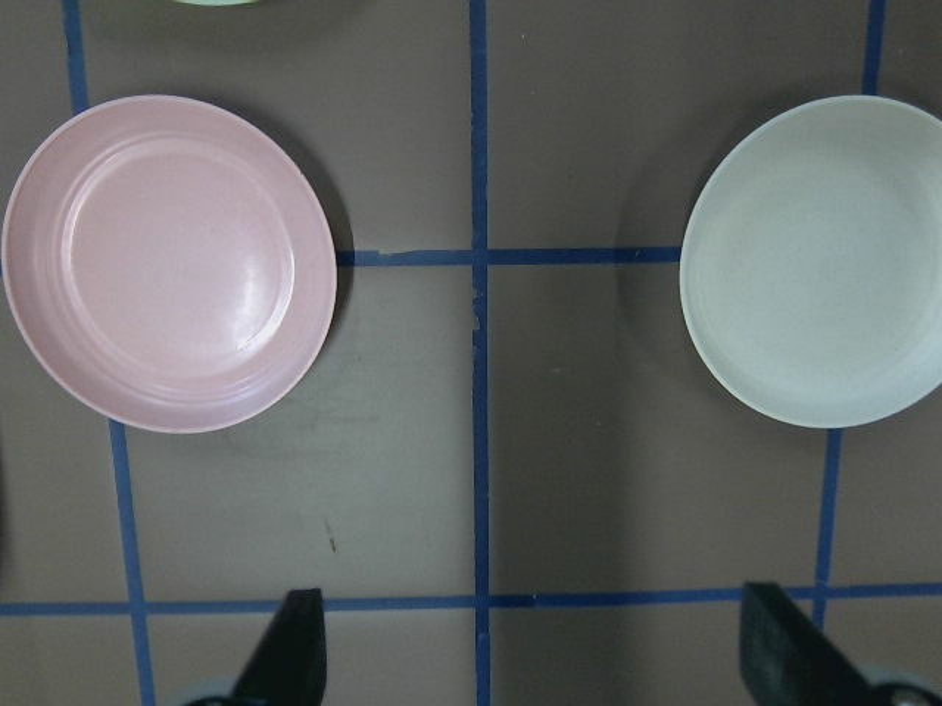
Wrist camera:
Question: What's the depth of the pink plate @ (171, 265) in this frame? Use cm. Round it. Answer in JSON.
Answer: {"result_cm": 43}

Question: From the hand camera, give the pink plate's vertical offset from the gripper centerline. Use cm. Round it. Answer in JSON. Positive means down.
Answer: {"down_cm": -8}

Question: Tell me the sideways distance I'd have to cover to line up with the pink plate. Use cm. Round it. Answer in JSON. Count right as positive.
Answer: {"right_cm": -21}

